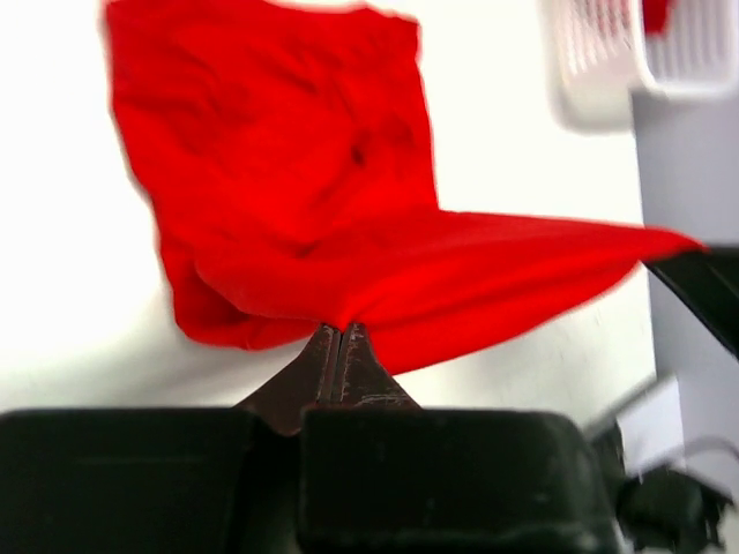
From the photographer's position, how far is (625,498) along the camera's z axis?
488 mm

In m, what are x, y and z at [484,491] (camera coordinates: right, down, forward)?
(0.009, 0.014, 0.031)

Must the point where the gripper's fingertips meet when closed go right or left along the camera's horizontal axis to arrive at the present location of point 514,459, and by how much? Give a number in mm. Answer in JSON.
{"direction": "right", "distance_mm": 16}

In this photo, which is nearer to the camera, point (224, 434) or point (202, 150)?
point (224, 434)

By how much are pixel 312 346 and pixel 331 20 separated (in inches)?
12.99

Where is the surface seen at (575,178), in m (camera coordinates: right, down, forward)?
(0.265, -0.127, 0.555)

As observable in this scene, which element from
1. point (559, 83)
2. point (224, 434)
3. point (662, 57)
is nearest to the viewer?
point (224, 434)

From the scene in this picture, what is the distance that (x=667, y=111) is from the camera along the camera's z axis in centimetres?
64.3

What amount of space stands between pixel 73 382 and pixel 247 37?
25.7 centimetres

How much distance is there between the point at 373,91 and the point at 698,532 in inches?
19.92

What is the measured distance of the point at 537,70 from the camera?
0.51 m

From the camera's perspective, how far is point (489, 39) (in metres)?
0.46

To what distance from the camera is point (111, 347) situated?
283 mm

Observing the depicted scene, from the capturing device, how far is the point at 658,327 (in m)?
0.71

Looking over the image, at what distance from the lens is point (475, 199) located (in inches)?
18.00

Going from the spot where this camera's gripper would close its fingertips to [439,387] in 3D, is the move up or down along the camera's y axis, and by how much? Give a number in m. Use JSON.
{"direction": "down", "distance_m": 0.085}

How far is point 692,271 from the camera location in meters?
0.28

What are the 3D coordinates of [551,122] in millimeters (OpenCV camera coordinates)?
(222, -185, 525)

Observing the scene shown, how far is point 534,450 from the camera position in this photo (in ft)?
0.11

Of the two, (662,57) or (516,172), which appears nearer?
(516,172)

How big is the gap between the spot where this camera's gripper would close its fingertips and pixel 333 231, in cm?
21.5

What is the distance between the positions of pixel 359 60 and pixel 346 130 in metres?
0.06

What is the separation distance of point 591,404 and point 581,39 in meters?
0.45

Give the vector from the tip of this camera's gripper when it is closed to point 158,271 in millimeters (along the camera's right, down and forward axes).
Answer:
(-127, -23, 148)

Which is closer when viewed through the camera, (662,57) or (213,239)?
(213,239)

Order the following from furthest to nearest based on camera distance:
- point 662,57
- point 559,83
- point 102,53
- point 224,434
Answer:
point 662,57 > point 559,83 > point 102,53 > point 224,434

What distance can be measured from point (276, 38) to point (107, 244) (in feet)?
0.62
